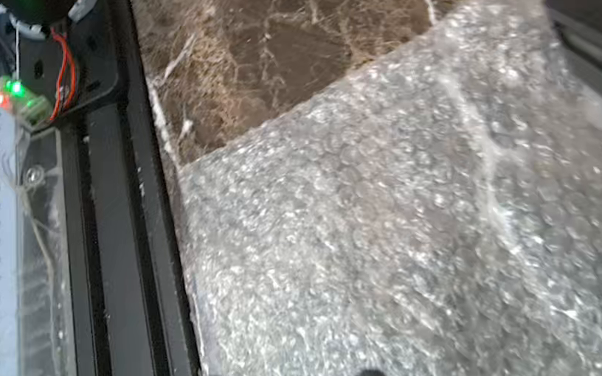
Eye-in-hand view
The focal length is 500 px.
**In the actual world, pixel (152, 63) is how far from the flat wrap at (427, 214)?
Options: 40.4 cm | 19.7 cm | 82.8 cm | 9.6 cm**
19.7 cm

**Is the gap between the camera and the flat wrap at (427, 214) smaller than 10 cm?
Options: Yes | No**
No

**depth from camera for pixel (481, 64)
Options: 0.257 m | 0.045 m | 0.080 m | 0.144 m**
0.257 m

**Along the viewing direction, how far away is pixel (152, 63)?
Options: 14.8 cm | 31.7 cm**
31.7 cm

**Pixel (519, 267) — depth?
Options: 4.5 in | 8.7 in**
8.7 in

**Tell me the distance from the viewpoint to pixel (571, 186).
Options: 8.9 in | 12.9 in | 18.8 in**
8.9 in

